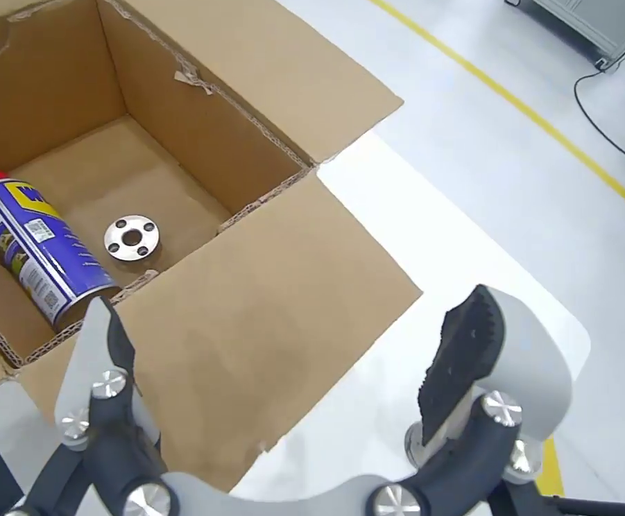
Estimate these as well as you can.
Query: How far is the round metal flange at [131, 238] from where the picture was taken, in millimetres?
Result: 351
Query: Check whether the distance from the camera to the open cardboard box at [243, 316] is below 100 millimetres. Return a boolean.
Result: false
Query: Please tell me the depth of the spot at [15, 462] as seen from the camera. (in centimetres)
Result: 25.0
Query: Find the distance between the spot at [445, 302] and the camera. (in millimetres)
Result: 420
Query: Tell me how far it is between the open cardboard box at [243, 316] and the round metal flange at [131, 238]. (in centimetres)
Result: 22.5
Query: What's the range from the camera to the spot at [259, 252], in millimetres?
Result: 219
